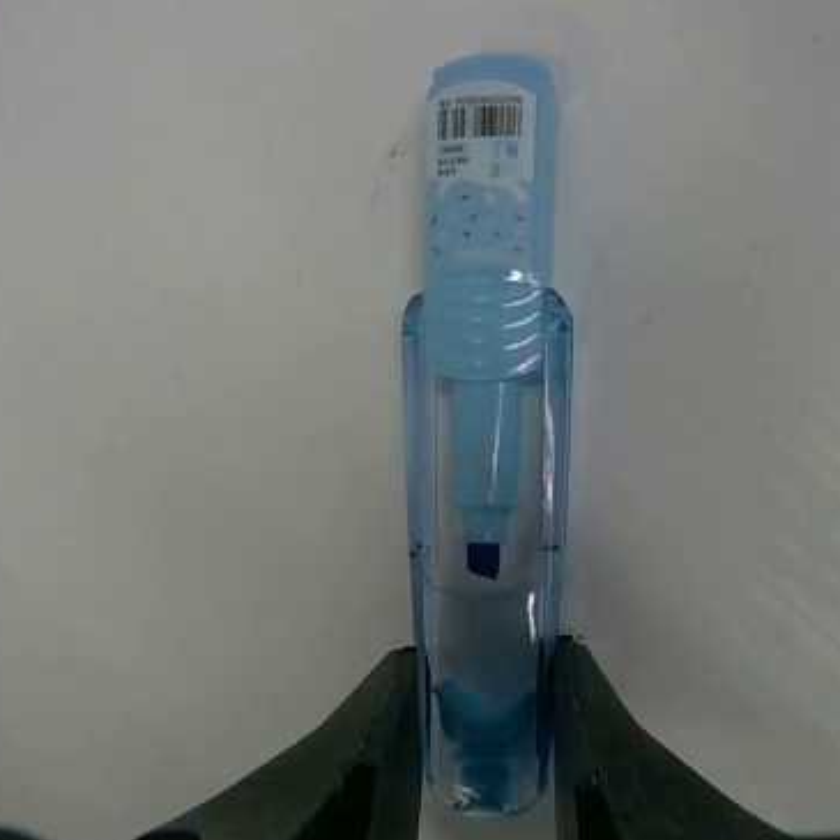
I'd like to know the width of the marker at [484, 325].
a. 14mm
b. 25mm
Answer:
b
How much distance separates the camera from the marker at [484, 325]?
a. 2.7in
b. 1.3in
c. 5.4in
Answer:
c
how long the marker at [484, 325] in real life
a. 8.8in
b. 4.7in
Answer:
b
